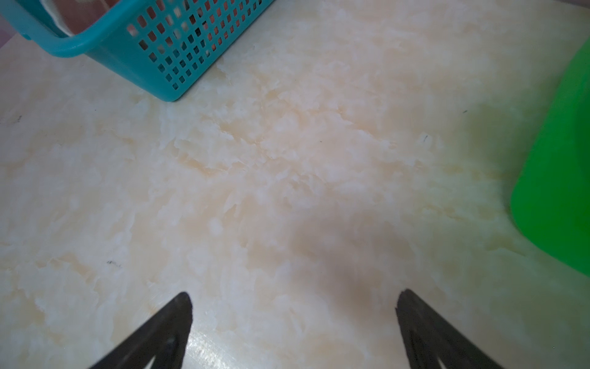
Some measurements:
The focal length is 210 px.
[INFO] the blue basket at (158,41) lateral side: Left.
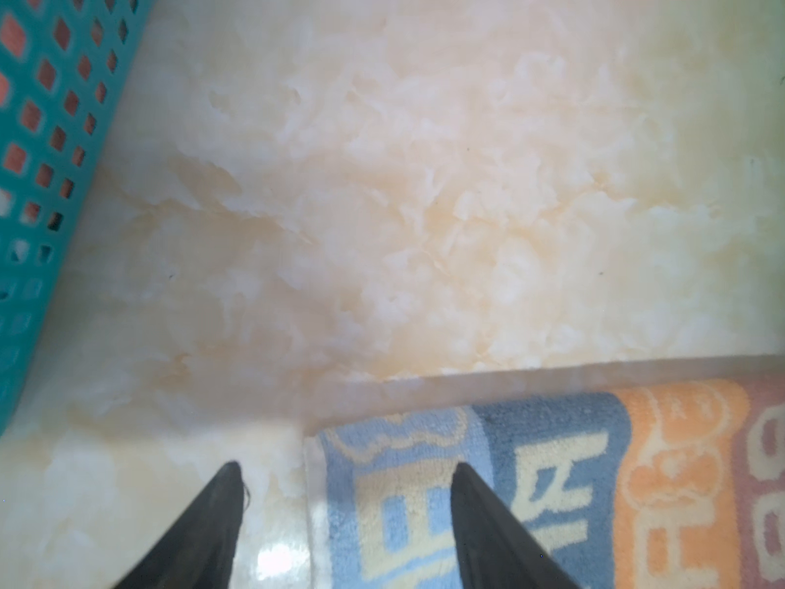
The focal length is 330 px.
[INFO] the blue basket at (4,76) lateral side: Left.
